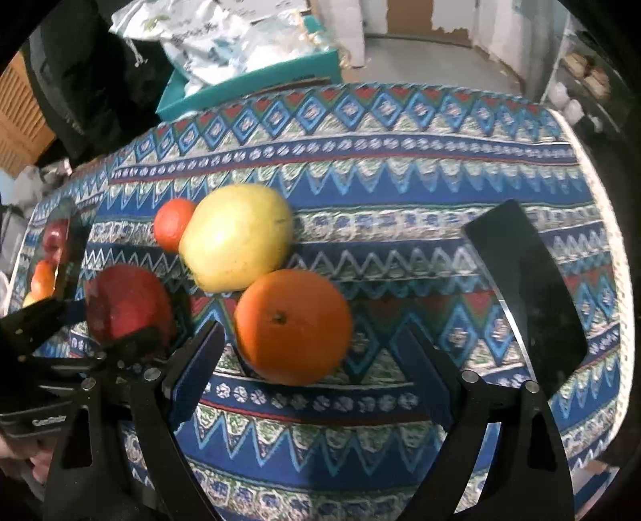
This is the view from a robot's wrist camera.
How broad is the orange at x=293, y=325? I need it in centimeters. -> Roughly 6.0 cm.
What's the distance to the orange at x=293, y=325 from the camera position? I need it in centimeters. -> Roughly 11.1 cm.
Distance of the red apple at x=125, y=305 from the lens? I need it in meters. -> Roughly 0.124 m.
